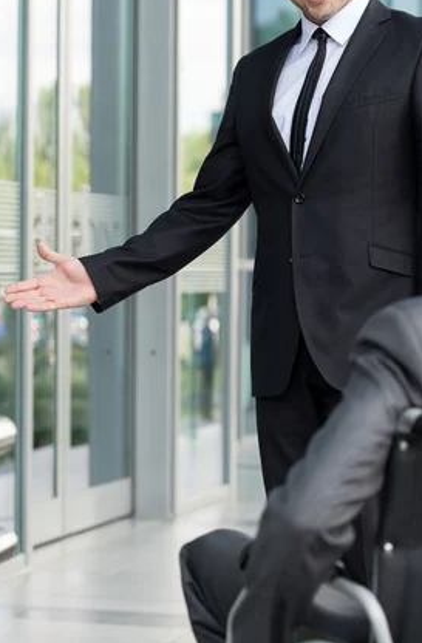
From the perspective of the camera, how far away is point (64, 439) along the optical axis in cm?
740

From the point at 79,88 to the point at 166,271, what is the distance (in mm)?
4260

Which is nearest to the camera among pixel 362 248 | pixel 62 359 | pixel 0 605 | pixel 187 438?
pixel 362 248

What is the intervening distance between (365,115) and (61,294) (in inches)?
26.7

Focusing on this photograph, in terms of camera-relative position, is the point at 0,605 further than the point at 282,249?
Yes

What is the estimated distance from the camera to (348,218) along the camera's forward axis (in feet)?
10.8

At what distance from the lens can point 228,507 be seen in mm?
8891

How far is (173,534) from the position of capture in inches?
309

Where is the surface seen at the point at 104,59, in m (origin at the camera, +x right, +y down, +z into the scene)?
(-0.49, -1.20, 7.89)

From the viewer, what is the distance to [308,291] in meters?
3.31

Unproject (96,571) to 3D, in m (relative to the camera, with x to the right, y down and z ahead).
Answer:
(-0.45, 0.98, 6.78)

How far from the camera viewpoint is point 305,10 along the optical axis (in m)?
3.36

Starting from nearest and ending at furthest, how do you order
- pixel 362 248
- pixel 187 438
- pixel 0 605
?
1. pixel 362 248
2. pixel 0 605
3. pixel 187 438

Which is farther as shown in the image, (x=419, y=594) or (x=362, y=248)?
(x=362, y=248)

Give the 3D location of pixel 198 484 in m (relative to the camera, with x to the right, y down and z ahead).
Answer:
(-0.06, 0.84, 8.84)

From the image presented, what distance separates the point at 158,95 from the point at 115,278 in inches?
193

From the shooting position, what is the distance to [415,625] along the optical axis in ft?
6.83

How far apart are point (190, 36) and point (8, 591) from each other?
3345mm

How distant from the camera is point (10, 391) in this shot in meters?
6.71

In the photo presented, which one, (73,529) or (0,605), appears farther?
(73,529)

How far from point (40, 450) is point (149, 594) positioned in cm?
113

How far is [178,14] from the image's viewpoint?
822 centimetres

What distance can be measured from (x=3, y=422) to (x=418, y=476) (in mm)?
805
